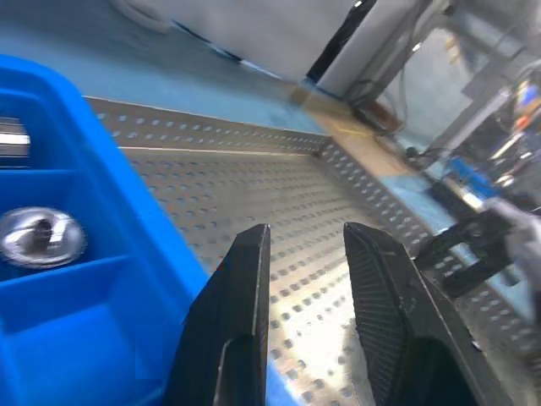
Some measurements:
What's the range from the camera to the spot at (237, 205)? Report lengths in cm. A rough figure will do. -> 29
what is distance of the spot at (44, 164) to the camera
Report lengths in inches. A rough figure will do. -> 7
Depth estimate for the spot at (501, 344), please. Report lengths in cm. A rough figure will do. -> 38
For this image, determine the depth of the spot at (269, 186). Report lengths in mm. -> 353
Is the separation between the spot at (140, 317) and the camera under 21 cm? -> yes
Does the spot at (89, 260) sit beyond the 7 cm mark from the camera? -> yes
